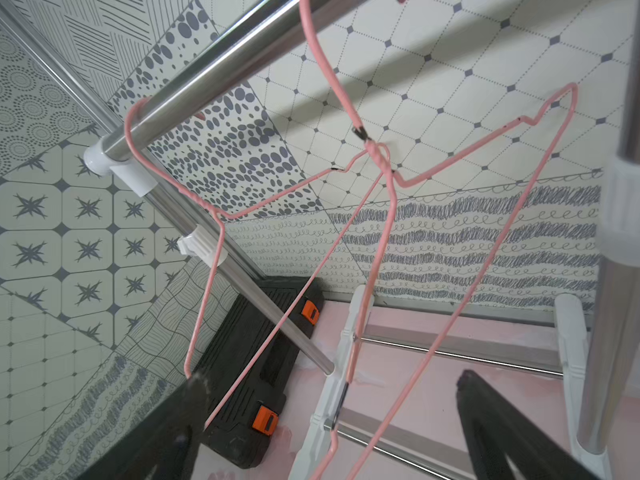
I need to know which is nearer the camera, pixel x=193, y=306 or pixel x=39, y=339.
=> pixel x=39, y=339
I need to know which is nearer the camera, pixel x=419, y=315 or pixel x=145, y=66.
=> pixel x=145, y=66
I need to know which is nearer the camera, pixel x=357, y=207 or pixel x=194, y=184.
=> pixel x=357, y=207
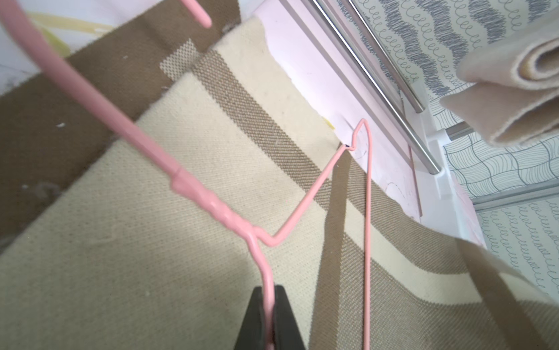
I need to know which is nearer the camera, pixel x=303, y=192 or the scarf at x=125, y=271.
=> the scarf at x=125, y=271
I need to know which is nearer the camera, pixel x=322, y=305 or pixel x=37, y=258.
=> pixel x=37, y=258
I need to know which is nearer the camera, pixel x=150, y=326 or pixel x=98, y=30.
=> pixel x=150, y=326
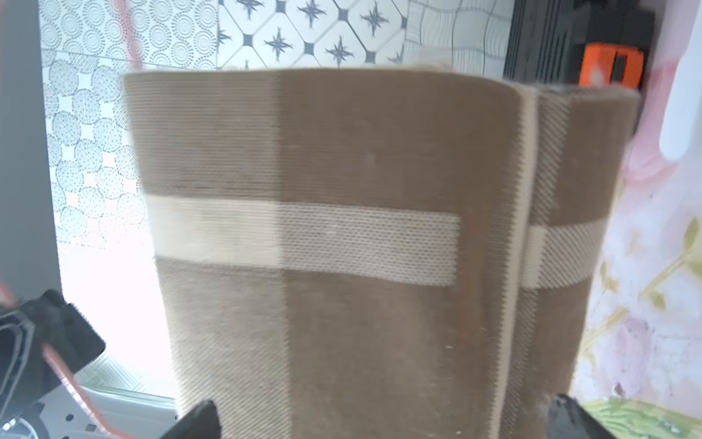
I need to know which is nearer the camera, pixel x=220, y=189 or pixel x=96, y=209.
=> pixel x=220, y=189
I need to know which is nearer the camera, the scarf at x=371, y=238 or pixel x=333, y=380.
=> the scarf at x=371, y=238
